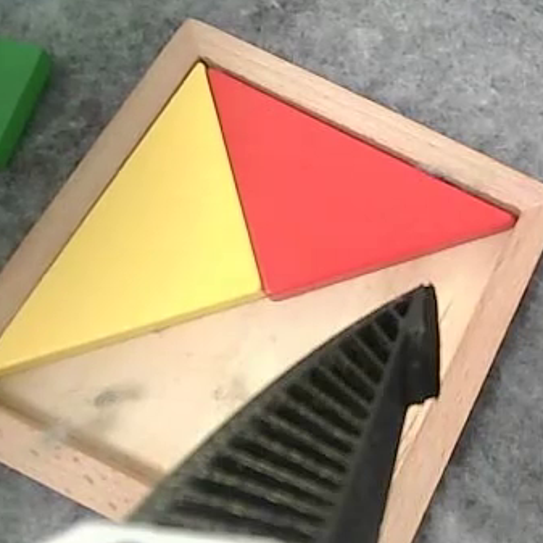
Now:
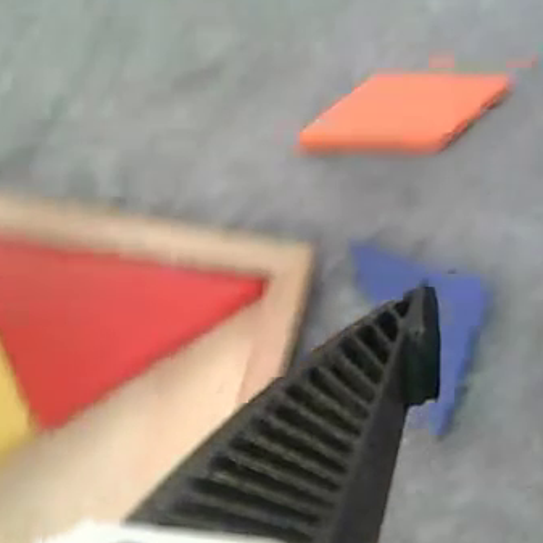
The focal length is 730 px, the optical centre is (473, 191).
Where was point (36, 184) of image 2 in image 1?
[297, 45]
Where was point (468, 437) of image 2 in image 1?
out of view
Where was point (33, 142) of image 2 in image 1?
[300, 0]
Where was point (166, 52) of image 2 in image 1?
out of view
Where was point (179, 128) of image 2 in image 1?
[448, 25]
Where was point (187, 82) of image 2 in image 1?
out of view
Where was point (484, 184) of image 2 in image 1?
out of view
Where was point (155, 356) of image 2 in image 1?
[396, 260]
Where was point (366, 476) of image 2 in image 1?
on the gripper
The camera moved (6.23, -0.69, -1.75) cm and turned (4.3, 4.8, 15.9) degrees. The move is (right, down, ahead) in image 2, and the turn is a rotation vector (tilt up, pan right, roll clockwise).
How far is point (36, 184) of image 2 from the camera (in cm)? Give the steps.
Match in image 1: (297, 45)
Lens distortion: small
Corrected for the turn = (297, 45) rotated by (-4.3, -4.8, -15.9) degrees = (207, 160)
Parallax in x = 207 - 36 = 171 px
Pixels from centre = 207 - 473 = -266 px
Depth = (focal length × move right - pixels from centre × move ahead) / parallax = (730 × 6.23 - (-266) × (-1.75)) / 171 = (4547.9 - 465.5) / 171 = 4082.4 / 171 = 23.9 cm
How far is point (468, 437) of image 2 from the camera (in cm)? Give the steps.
Match in image 1: out of view, so can't triangulate
Depth ≈ 21.6 cm
